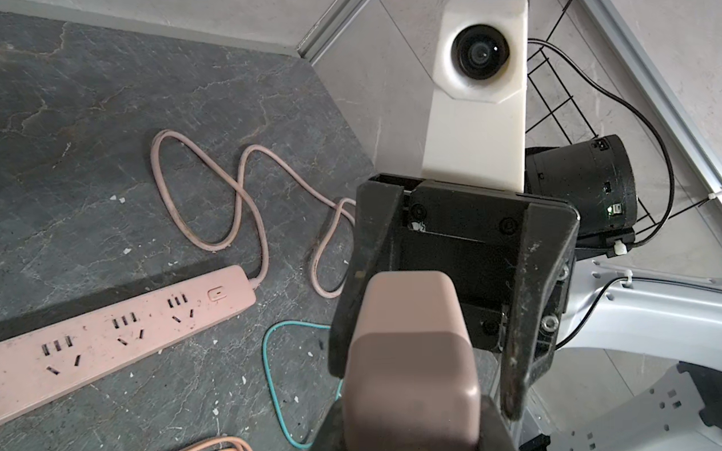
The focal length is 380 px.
[request] Check whether the pink plug adapter @ column 411, row 384 lies at a greater depth than the point at column 575, row 312.
[reply] No.
[request] What is the depth value of the point at column 443, row 244?
[reply] 6.9 in.
[request] Tell me the distance from the viewpoint to the point at column 79, row 250.
[reply] 14.4 in.
[request] When you look at this photo, can you tell me which of the two, the point at column 111, row 376 or the point at column 515, row 396, is positioned farther away from the camera that took it?
[reply] The point at column 111, row 376.
[request] what's the real distance the pink plug adapter @ column 411, row 384 to the point at column 443, row 244
[reply] 4.5 in.
[request] From this vantage point, how far off is the point at column 149, row 360?
[reply] 14.1 in.
